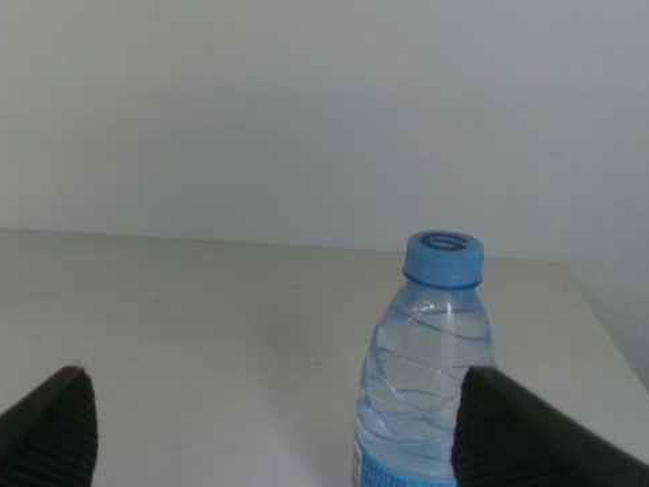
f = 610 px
Input: Estimate the distance between the camera and the bottle seen at (430,340).
Output: 24.7cm
Input: What's the lateral misalignment of the bottle seen at (430,340) relative to the jaws?
Output: 6.9cm to the right
